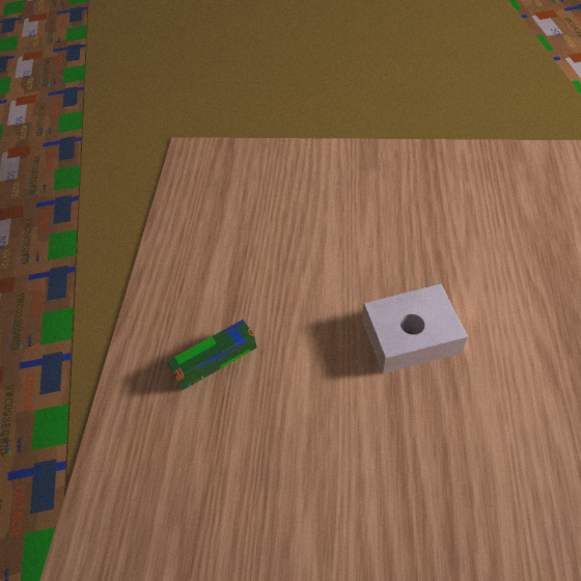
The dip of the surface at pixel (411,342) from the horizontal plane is 0°.
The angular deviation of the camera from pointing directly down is 35°.
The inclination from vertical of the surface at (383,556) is 90°.
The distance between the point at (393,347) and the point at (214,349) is 14.0 cm.
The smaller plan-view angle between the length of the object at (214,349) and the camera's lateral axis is 32°.
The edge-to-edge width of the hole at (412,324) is 1.9 cm.
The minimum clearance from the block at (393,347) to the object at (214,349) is 9.2 cm.
